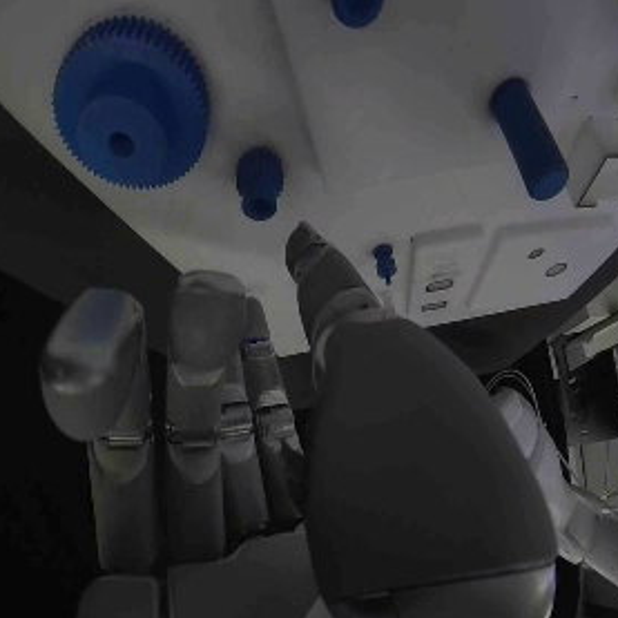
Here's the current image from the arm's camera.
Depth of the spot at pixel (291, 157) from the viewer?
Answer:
13.6 cm
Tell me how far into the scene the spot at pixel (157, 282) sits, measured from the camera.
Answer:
21.2 cm
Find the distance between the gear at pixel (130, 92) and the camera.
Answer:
8.0 cm
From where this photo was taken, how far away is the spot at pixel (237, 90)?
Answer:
10.6 cm
